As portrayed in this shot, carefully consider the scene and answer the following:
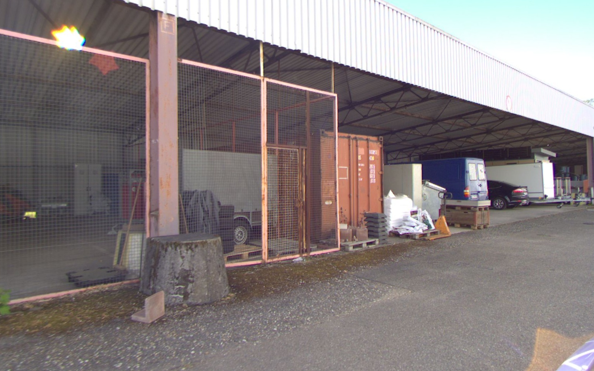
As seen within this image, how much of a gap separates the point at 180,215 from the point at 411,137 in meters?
25.9

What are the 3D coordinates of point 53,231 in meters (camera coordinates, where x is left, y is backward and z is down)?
(7.29, -10.91, 1.34)

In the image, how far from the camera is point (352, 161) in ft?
31.2

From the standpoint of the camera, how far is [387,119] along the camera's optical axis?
72.8 ft

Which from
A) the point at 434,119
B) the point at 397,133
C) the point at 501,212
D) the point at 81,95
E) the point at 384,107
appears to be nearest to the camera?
the point at 81,95

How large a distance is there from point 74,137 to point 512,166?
22717mm

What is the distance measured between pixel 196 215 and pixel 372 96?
12147mm

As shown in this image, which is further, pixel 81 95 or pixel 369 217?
pixel 81 95

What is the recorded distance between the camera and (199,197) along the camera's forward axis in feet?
20.4

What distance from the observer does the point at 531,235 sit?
10.4 meters

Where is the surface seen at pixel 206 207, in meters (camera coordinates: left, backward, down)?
(1.51, -6.20, 0.35)

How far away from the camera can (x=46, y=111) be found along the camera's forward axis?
1495 centimetres

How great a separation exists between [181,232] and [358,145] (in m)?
5.26

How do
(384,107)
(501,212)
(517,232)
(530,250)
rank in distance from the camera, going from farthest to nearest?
(384,107) > (501,212) > (517,232) > (530,250)

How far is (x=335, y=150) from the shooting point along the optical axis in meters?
9.14

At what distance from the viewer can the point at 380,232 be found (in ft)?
29.2

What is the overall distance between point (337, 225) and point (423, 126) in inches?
720

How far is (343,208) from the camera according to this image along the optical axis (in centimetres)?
932

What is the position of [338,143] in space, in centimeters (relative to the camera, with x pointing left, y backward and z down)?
(-86, -807, -86)

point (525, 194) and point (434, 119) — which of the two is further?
point (434, 119)

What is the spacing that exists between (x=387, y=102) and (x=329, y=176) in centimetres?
1075

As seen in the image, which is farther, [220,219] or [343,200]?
[343,200]

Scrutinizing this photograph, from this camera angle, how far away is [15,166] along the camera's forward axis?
1543 centimetres
